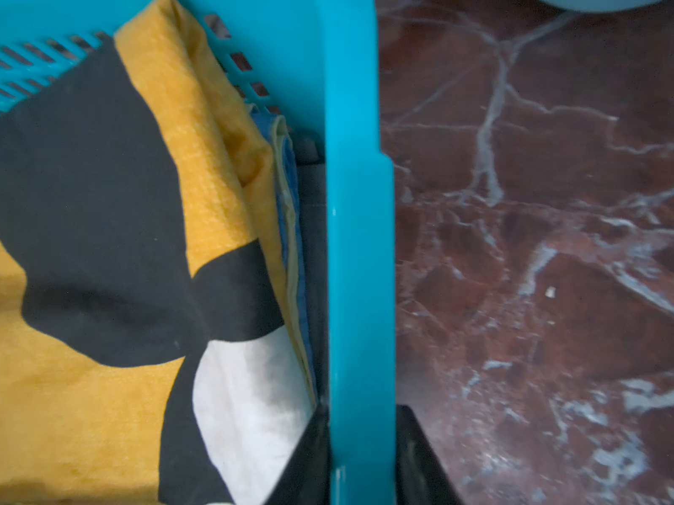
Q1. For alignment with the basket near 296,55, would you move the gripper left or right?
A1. Left.

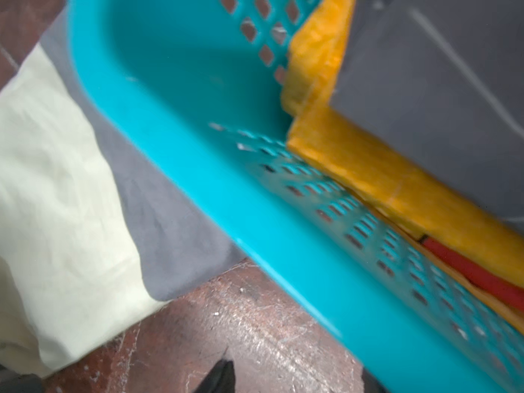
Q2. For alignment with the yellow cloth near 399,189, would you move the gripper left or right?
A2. Right.

